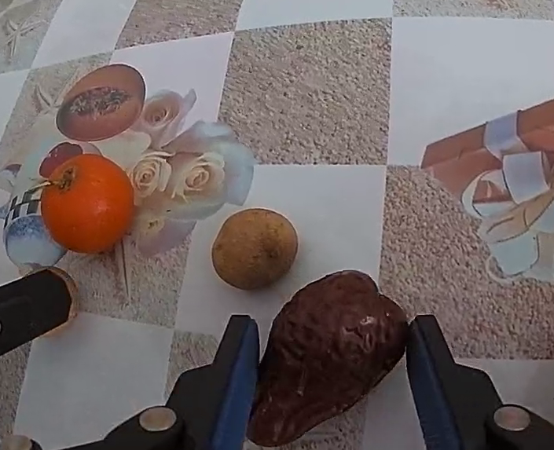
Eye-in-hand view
Looking at this photo, is the point at (326, 405) or the point at (453, 213) farther from where the picture was taken? Reply in plain English. The point at (453, 213) is the farther one.
From the camera, how far is the point at (357, 69)? Reply in plain English. Maybe 16.9 cm.
The point at (445, 189) further away than the point at (551, 404)? (yes/no) yes
